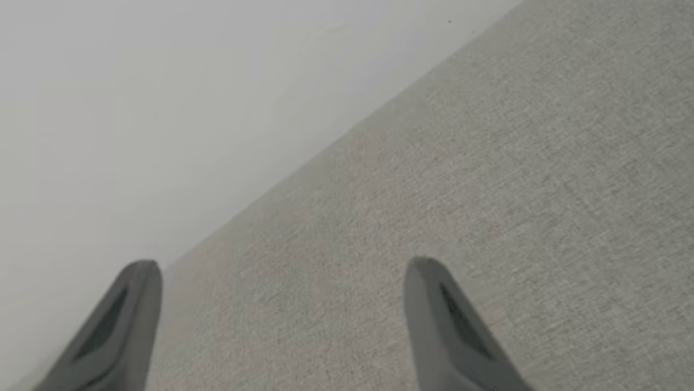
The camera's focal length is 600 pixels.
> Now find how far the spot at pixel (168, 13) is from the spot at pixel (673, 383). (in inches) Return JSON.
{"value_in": 19.3}
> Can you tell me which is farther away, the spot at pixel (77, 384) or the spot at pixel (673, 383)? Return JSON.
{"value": "spot at pixel (673, 383)"}
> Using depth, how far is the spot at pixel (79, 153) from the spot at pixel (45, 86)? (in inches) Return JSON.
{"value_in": 3.1}
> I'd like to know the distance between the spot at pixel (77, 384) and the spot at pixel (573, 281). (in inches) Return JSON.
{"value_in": 7.8}
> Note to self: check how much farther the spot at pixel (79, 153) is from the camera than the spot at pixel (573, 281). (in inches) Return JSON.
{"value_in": 14.4}
